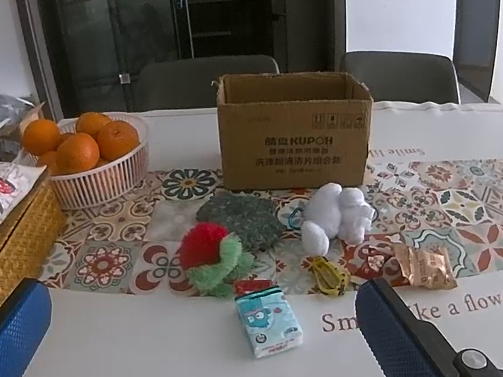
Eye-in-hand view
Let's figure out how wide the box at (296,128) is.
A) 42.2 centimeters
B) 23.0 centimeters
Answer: B
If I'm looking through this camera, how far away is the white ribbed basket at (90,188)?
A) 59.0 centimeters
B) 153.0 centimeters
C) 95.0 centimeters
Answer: A
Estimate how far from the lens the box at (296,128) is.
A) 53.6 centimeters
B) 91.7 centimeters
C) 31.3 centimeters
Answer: A
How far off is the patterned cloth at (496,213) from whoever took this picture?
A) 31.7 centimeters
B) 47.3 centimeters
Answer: B
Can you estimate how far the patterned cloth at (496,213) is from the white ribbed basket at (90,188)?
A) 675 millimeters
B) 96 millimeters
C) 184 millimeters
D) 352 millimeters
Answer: A
